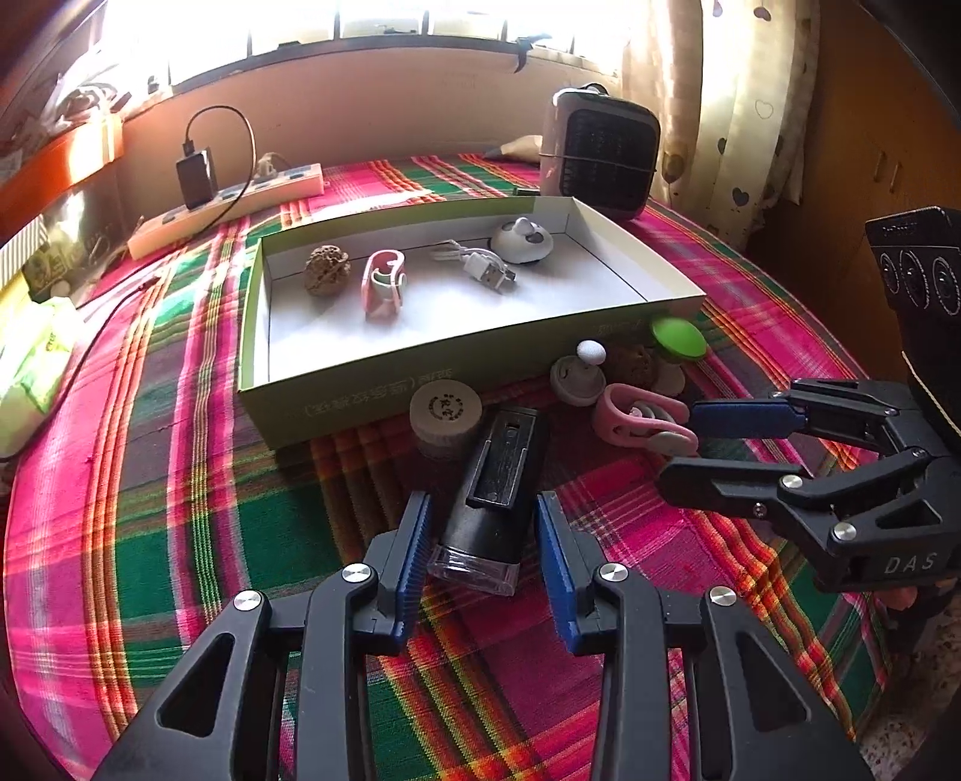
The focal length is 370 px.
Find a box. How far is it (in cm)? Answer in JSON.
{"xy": [318, 370], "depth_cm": 11.7}
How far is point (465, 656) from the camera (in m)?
0.097
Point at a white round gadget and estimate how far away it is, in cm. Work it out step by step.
Position in the image: (445, 408)
Endpoints: (445, 379), (445, 458)
Size in pixels = 458 - 379 = 79 px
True size ≈ 3.0 cm
Distance = focal length · true size / size in pixels = 370 · 3.0 / 79 = 14.1 cm
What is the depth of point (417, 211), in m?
0.226
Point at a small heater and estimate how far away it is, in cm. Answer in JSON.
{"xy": [599, 148], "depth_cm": 26.7}
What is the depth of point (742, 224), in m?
0.690
